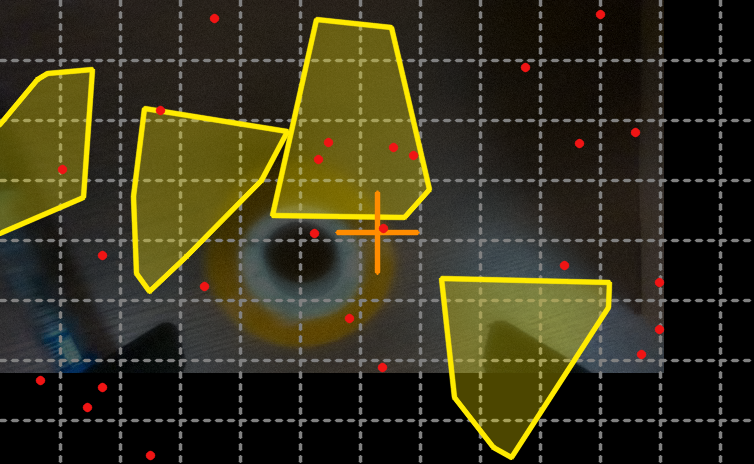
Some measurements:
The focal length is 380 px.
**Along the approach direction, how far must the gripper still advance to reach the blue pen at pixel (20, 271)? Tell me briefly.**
1.6 centimetres or so.

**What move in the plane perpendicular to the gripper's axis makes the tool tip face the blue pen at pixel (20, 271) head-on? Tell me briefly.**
Jog 8.9 centimetres left and 1.0 centimetres up.

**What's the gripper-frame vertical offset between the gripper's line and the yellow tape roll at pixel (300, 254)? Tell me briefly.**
I'd say 0.3 centimetres up.

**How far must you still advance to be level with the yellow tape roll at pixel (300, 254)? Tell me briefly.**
3.6 centimetres in the pointing direction.

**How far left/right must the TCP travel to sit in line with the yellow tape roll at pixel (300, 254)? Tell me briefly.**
1.2 centimetres left.

